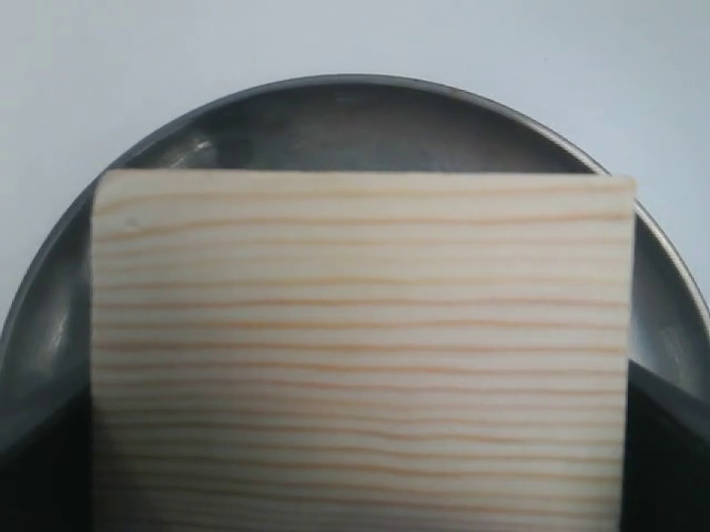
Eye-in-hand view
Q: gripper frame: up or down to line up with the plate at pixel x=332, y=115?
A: up
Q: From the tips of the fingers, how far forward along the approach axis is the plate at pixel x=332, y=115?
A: 10.8 cm
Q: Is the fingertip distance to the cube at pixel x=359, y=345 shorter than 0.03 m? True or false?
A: false
